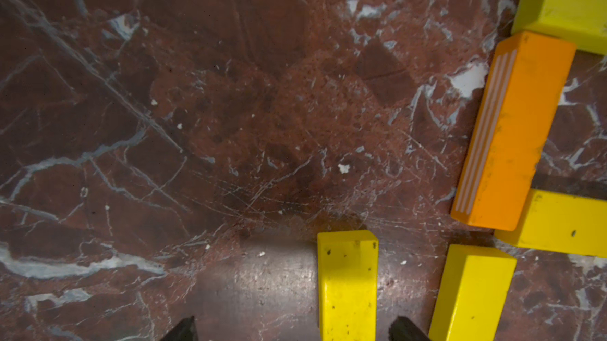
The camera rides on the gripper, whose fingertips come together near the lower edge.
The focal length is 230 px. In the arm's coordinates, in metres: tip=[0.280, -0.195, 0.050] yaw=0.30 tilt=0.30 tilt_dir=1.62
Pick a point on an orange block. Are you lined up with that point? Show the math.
Orange block: at (532, 61)
Where the gripper would land: (289, 277)
Error right in the image ≈ 0.113 m
Error up in the image ≈ 0.106 m
Image right, in the arm's axes = (cos(yaw), sin(yaw)) = (cos(0.30), sin(0.30)) = (0.955, 0.296)
Image up, in the arm's axes = (-sin(yaw), cos(yaw)) = (-0.296, 0.955)
Move = error right · image right + error up · image up = 0.113 · (0.955, 0.296) + 0.106 · (-0.296, 0.955) = (0.077, 0.135) m
Goal = tip + move = (0.280, -0.195) + (0.077, 0.135) = (0.357, -0.060) m
Distance to move = √(0.077² + 0.135²) = 0.155 m
Lined up (within 0.02 m)? 0.155 ≥ 0.02, so no
